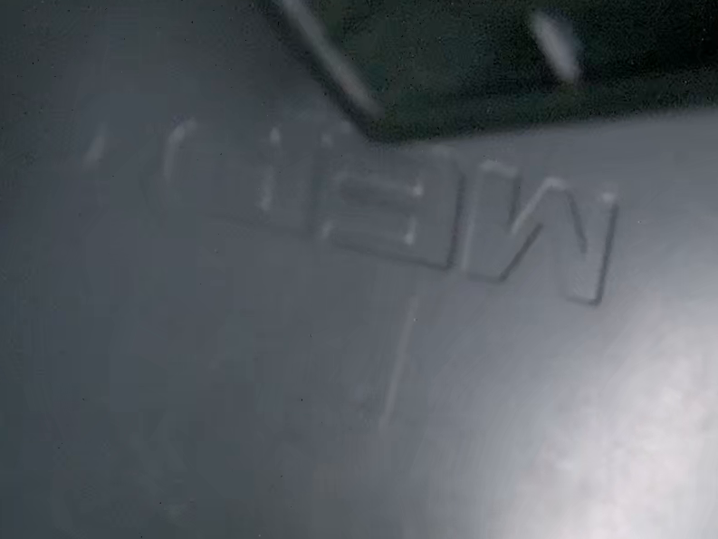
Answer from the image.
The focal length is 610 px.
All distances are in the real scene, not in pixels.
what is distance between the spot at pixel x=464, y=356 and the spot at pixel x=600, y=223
23 mm or so.
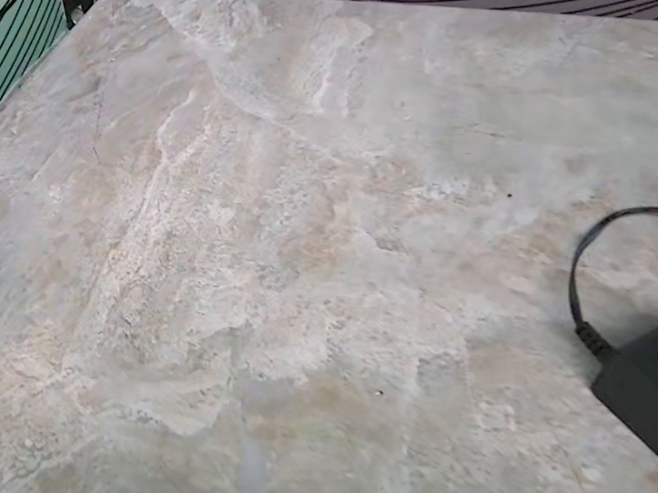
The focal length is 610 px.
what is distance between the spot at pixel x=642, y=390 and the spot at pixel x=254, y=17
326 mm or so.
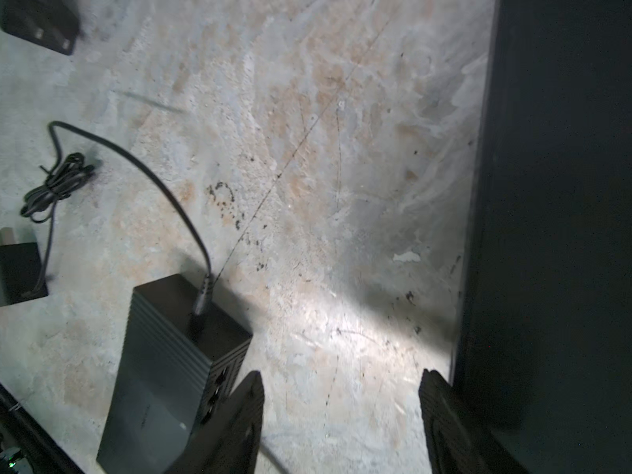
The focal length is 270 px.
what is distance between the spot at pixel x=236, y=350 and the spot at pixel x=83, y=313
183 mm or so.
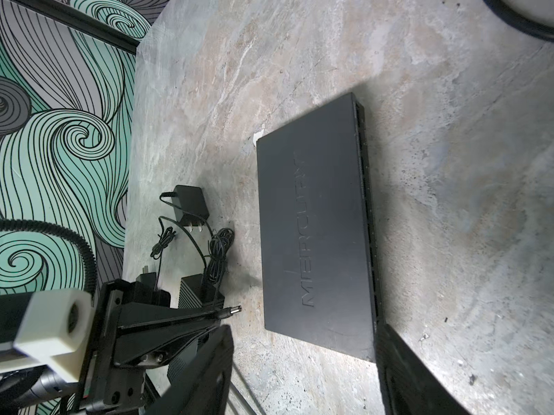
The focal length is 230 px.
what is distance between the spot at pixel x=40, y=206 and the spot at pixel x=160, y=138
372 mm or so.
